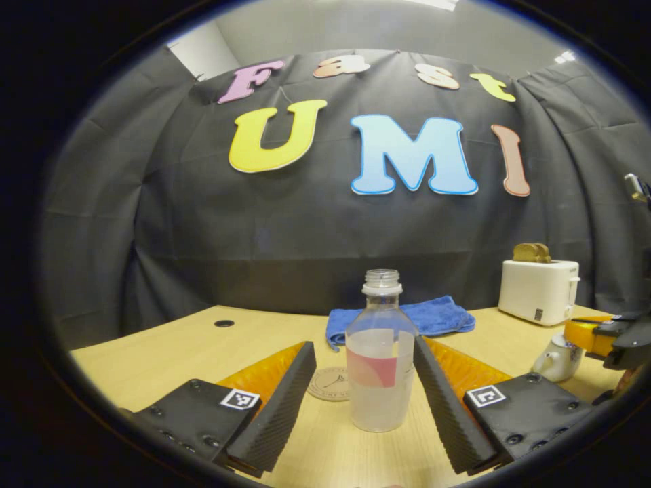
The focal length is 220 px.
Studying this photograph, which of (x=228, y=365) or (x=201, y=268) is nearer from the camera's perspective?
(x=228, y=365)

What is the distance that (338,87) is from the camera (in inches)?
24.63

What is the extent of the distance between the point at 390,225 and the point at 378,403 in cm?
50.1

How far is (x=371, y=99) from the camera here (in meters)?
0.596

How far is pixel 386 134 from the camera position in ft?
1.890

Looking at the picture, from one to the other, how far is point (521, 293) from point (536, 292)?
0.180 ft

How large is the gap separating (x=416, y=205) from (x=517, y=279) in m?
0.374

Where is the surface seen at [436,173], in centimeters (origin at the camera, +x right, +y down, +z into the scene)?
(31.6, -24.1, 54.3)

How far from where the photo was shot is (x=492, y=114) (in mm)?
502

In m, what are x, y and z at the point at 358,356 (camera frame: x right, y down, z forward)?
(0.023, 0.104, 0.153)

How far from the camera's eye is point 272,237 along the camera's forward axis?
64.0 centimetres

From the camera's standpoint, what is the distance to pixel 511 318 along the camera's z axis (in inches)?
15.21

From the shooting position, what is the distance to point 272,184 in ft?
2.125

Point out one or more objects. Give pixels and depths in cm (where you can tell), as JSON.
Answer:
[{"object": "white teapot", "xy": [557, 359]}, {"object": "wooden table", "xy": [148, 359]}, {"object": "round coaster", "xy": [329, 383], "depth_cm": 27.1}, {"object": "uncapped clear water bottle", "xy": [380, 352]}]

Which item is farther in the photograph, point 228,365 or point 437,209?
point 437,209

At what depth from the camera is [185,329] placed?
1.526 ft

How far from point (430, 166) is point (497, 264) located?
0.402m

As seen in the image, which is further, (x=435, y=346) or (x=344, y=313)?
(x=344, y=313)
